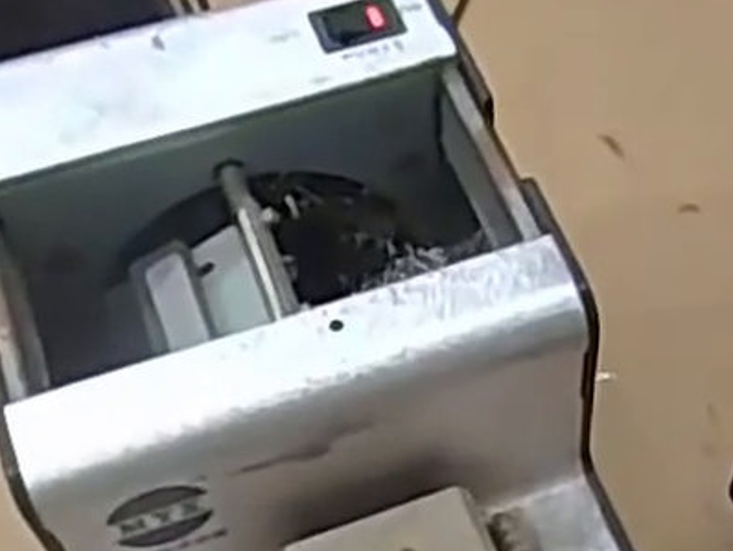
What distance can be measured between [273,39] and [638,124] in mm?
209

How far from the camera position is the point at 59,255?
34.4 centimetres

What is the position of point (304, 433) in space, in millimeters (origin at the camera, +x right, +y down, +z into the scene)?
(-13, 34, 283)

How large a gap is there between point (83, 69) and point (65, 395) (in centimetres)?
9.2

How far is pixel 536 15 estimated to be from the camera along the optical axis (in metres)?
0.542

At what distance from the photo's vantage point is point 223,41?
34.1 centimetres

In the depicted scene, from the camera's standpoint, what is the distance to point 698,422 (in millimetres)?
426

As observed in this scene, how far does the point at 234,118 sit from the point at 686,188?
21.7cm

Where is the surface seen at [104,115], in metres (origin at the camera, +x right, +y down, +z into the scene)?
(-0.060, -0.036, 0.327)

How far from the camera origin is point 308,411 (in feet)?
0.922

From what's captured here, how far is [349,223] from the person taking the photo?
0.375 m

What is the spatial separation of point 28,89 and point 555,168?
22.2cm

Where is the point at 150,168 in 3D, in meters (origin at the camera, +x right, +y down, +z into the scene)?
(-0.050, -0.025, 0.331)

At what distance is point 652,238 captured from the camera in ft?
1.557

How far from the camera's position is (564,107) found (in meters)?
0.514

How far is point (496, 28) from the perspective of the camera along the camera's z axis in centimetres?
53.9
